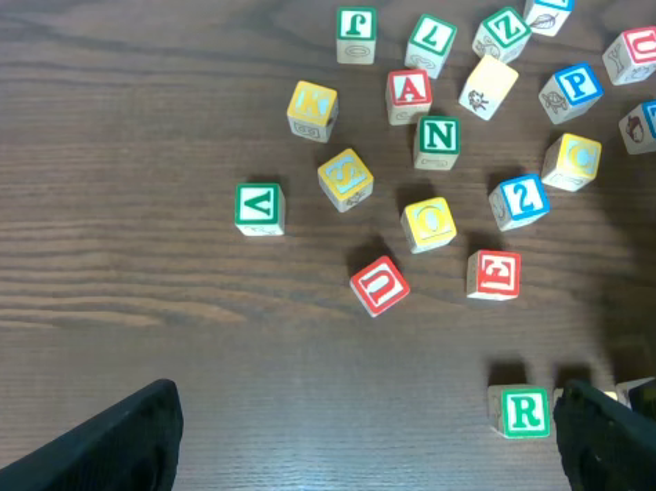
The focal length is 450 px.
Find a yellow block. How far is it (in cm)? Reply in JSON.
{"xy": [314, 98], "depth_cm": 32.8}
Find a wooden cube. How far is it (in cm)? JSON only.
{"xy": [344, 174], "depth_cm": 31.6}
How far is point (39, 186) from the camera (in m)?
0.338
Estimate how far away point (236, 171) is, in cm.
34.6
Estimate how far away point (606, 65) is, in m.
0.373
